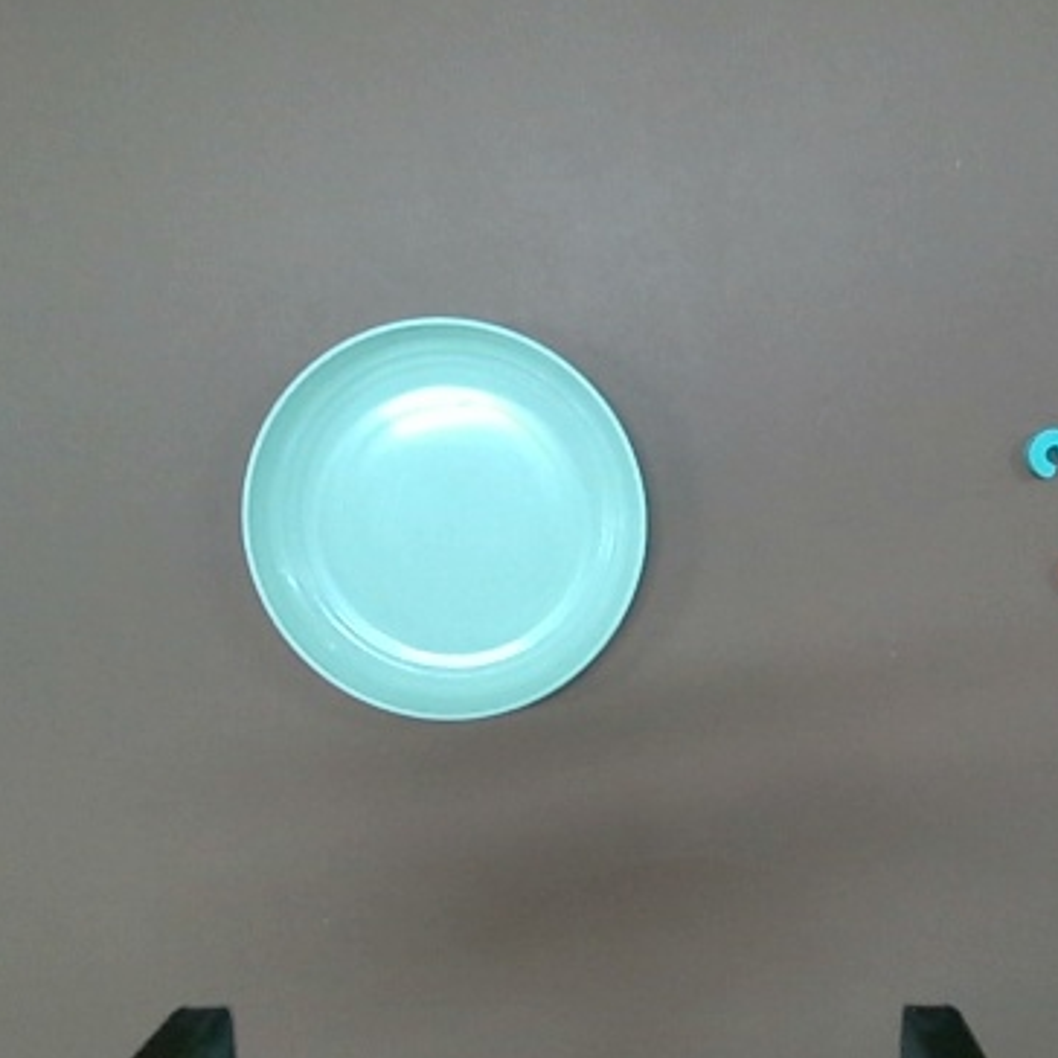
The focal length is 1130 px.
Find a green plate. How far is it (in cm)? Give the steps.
Position in the image: (443, 518)
Opposite edges: (242, 520), (643, 520)
Size in pixels = 643 - 242 = 401 px
Real size ~ 19.7 cm
Distance from the camera = focal length * real size / size in pixels = 1130 * 19.7 / 401 = 55.5 cm
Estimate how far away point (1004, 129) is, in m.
0.554
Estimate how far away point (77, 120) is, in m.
0.543
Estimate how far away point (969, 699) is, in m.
0.595
